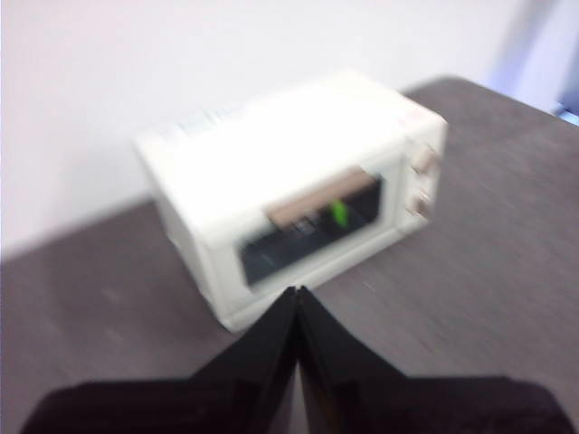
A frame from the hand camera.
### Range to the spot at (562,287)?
about 57.8 cm

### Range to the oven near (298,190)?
about 46.4 cm

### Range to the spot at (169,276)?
about 64.5 cm

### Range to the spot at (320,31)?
about 82.8 cm

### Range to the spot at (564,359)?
about 50.0 cm

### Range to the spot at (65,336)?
about 57.4 cm

